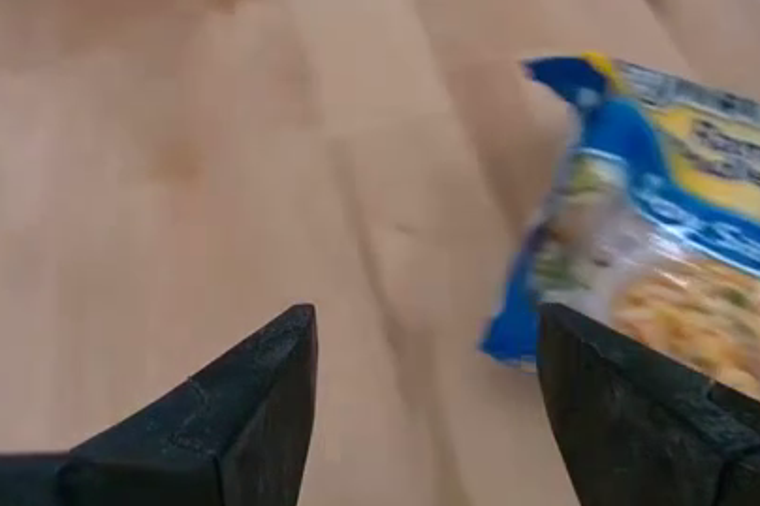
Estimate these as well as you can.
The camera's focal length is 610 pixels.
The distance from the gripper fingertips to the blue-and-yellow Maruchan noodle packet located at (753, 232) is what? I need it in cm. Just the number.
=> 10.6
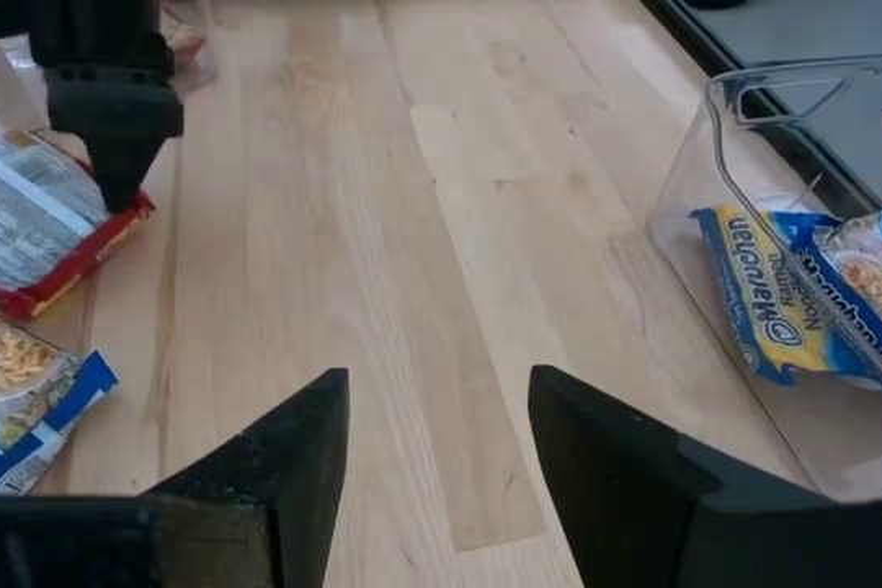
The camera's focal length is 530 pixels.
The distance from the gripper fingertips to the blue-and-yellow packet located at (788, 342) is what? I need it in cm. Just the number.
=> 28.0
